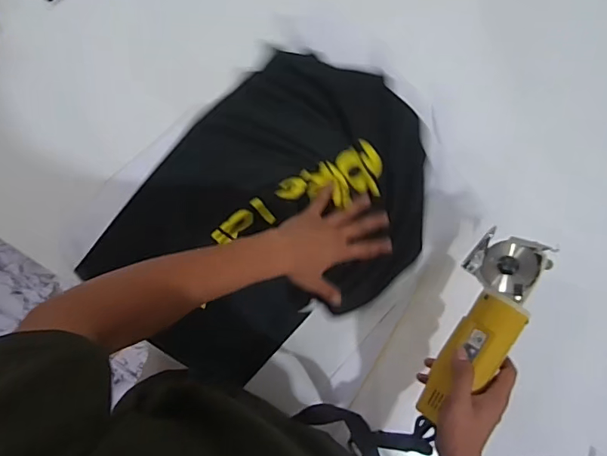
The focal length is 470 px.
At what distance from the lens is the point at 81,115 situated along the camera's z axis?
0.69 metres

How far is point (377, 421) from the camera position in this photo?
2.216 ft

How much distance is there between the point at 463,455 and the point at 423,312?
203 millimetres

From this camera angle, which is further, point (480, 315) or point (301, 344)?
point (301, 344)

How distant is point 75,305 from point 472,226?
528 mm

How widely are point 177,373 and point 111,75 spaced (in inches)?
16.99

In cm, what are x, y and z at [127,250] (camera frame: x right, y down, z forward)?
(-23.5, 3.0, 63.2)

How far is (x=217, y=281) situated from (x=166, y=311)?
0.200 feet

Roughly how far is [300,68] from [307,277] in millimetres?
286

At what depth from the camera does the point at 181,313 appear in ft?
1.54

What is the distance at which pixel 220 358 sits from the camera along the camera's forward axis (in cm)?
63.8

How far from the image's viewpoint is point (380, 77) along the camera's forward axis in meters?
0.66

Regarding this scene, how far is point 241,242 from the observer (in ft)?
1.69

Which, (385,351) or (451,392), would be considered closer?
(451,392)

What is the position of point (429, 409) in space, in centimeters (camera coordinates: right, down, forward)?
(15.0, 21.7, 56.6)

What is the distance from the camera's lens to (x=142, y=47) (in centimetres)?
68.0

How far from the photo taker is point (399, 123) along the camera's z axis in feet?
2.18

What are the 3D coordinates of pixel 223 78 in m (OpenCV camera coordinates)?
(-0.120, -0.223, 0.709)

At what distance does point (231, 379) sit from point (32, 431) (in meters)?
0.39

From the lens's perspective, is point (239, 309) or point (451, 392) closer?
point (451, 392)

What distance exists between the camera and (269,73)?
0.64m
